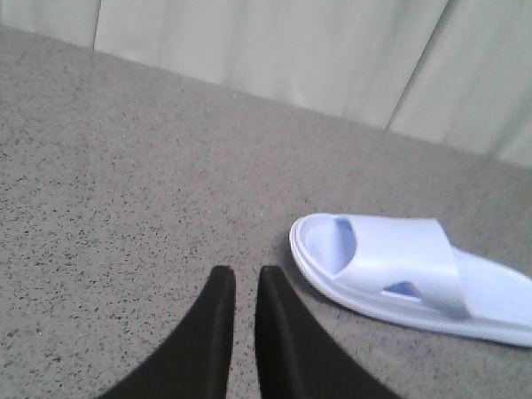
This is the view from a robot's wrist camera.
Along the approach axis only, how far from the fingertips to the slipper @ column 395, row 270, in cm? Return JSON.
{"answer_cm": 18.2}
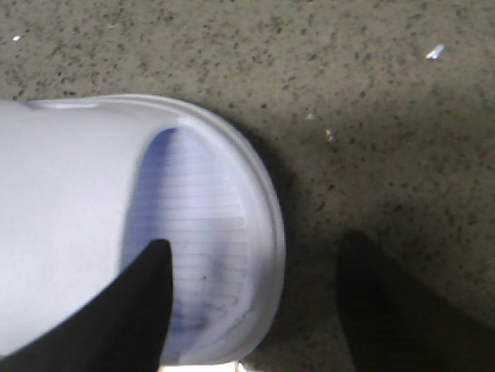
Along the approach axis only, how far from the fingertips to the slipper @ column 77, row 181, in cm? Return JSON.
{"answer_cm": 3.3}
